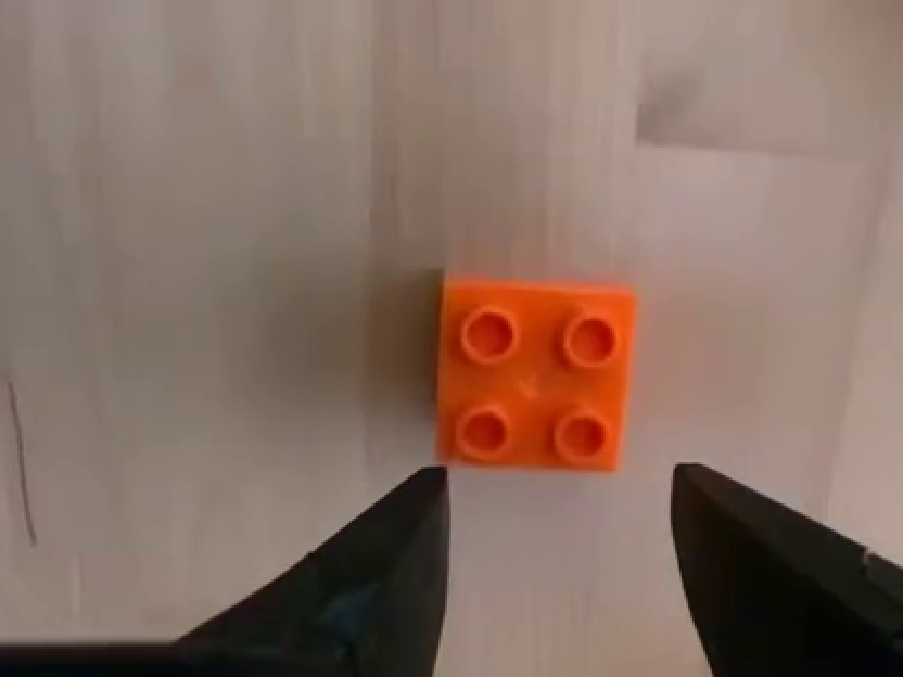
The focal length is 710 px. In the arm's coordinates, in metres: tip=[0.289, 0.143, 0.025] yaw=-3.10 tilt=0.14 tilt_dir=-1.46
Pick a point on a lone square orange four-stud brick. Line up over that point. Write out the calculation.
Lone square orange four-stud brick: at (535, 376)
Going straight down, the gripper lands at: (552, 490)
Gap right in the picture ~ -0.003 m
Gap up in the picture ~ 0.020 m
Picture right, in the arm's axes = (cos(yaw), sin(yaw)) = (cos(-3.10), sin(-3.10)) = (-0.999, -0.042)
Picture up, in the arm's axes = (-sin(yaw), cos(yaw)) = (0.042, -0.999)
Move = gap right * picture right + gap up * picture up = -0.003 * (-0.999, -0.042) + 0.020 * (0.042, -0.999) = (0.004, -0.020) m
New position = tip + move = (0.289, 0.143) + (0.004, -0.020) = (0.293, 0.123) m
Distance to move = sqrt(0.004**2 + (-0.020)**2) = 0.02040 m
Lined up to begin with (within 0.02 m)? 0.02040 >= 0.02, so no
